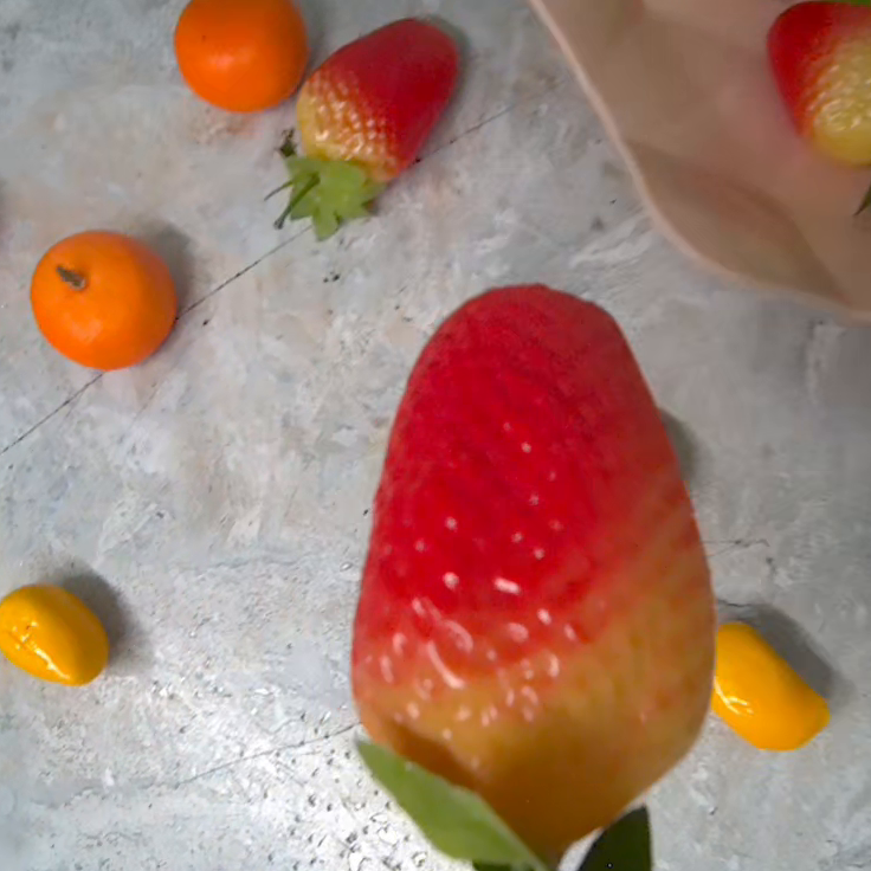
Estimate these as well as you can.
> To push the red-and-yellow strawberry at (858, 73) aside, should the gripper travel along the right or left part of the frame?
right
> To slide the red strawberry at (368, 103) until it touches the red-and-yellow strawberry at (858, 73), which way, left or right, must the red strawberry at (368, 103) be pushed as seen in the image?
right
